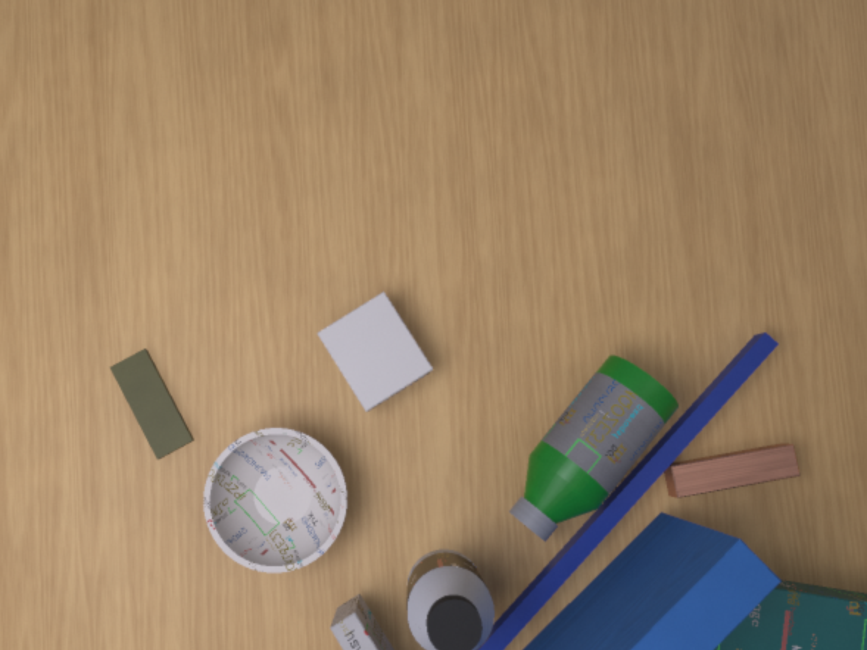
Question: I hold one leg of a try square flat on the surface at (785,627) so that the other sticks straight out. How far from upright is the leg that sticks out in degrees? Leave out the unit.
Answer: 0

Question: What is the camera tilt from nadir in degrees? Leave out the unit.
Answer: 7

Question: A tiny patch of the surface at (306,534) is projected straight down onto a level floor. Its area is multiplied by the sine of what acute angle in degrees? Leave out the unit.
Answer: 43

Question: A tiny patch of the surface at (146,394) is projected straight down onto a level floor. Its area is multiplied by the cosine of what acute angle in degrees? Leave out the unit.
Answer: 0

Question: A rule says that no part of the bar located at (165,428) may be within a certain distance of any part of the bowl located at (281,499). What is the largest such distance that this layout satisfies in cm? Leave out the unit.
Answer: 3.5

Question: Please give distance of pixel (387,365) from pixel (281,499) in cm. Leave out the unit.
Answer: 11.7

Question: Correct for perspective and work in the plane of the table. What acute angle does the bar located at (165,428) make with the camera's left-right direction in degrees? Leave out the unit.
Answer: 61

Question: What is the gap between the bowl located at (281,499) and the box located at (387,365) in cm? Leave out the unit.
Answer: 3.5

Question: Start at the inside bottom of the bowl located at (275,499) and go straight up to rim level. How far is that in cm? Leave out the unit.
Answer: 3.3

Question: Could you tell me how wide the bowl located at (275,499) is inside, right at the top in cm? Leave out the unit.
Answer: 8.3

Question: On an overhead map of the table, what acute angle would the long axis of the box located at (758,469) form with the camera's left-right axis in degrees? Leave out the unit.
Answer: 10

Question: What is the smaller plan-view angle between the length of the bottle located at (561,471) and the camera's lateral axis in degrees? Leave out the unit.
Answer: 51

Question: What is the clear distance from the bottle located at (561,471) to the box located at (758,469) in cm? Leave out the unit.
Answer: 2.3

